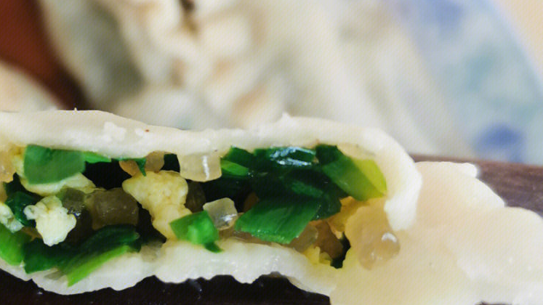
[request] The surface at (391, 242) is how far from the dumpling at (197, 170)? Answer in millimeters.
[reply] 25 mm
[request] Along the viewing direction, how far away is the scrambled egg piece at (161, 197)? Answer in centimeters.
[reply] 13.4 cm
